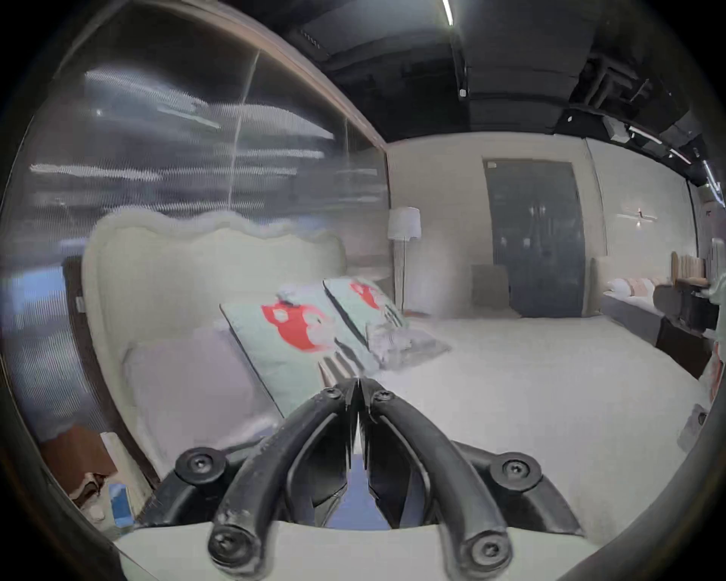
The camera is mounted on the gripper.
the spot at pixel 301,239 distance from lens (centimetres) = 121.5
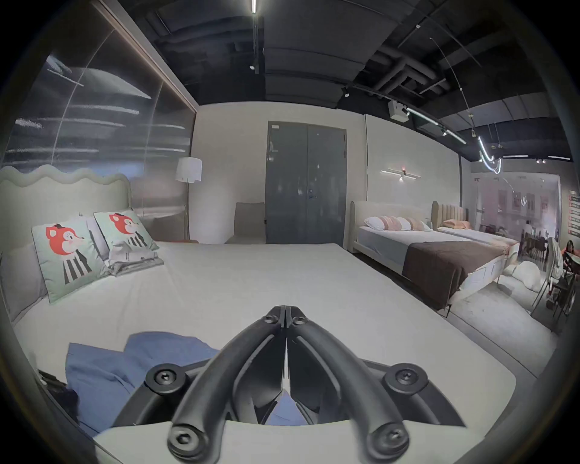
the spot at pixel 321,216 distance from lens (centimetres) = 300.6
